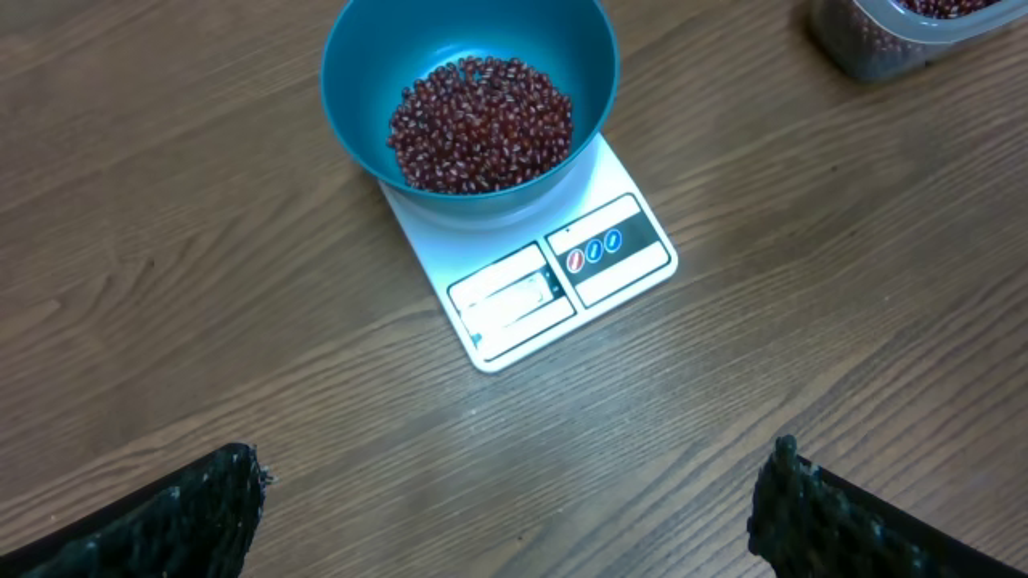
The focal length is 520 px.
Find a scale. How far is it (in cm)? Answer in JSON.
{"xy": [537, 265], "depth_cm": 34.4}
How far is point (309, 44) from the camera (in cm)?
42.8
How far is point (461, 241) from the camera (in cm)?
34.7
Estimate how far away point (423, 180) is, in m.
0.334
